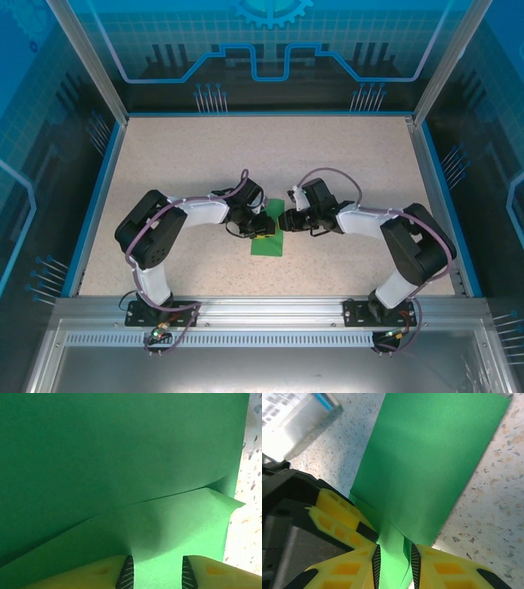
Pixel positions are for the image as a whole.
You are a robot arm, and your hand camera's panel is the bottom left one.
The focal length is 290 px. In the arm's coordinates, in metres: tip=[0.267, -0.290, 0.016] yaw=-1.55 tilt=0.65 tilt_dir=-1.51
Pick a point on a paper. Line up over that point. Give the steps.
Paper: at (161, 523)
Spot straight below the gripper: (149, 561)
Gap right in the image: about 0.004 m
Gap up in the image: about 0.015 m
Image right, in the arm's axes = (cos(yaw), sin(yaw)) = (cos(-1.55), sin(-1.55)) = (0.021, -1.000)
Image up, in the arm's axes = (-sin(yaw), cos(yaw)) = (1.000, 0.021)
Move = gap right * image right + gap up * image up = 0.004 * (0.021, -1.000) + 0.015 * (1.000, 0.021) = (0.015, -0.004) m
Goal = tip + move = (0.267, -0.290) + (0.015, -0.004) = (0.282, -0.294) m
Length of the move = sqrt(0.015^2 + (-0.004)^2) = 0.016 m
Lined up already (within 0.02 m)? 0.016 < 0.02, so yes
